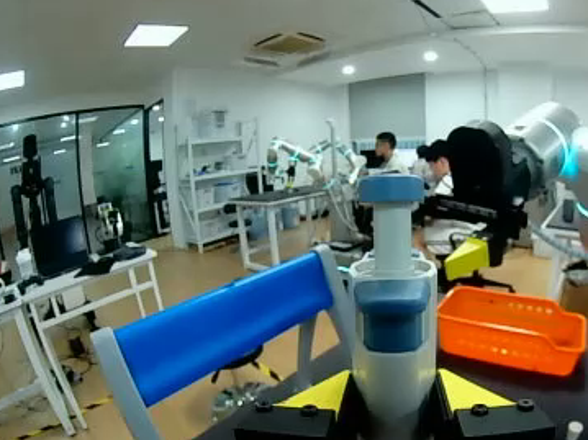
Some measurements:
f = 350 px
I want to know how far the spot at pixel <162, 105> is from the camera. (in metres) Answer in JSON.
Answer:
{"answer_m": 5.116}
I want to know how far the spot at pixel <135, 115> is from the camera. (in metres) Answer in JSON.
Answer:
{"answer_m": 5.408}
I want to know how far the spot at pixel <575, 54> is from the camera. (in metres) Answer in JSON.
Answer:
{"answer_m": 2.991}
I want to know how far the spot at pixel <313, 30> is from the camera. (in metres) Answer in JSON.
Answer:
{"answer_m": 3.631}
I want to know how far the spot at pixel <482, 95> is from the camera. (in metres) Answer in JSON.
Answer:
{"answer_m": 4.665}
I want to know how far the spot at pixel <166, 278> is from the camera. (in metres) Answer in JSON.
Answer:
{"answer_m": 3.644}
